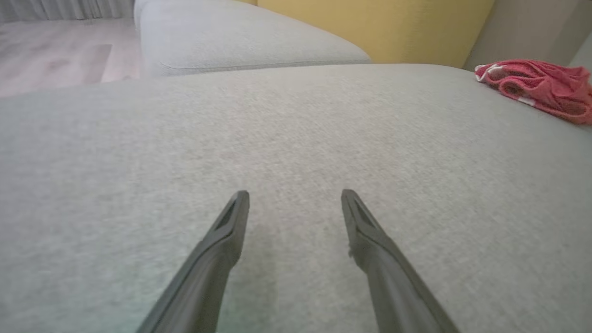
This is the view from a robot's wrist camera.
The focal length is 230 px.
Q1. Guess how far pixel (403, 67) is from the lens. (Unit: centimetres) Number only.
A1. 41

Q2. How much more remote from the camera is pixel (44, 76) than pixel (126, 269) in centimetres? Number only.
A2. 109

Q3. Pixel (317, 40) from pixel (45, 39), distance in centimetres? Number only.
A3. 245

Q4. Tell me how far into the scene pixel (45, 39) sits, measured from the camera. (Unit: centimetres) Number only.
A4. 176

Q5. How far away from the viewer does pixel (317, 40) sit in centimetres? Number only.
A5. 60

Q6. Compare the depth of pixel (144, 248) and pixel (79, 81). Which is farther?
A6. pixel (79, 81)

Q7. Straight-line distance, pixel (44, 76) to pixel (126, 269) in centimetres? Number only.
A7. 175

